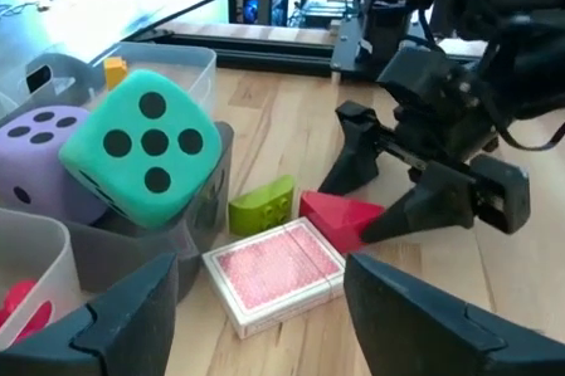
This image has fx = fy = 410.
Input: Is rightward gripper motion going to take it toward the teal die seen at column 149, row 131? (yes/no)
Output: No
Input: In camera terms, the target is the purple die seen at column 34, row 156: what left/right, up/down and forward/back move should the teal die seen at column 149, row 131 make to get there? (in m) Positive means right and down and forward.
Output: -0.091, +0.010, +0.046
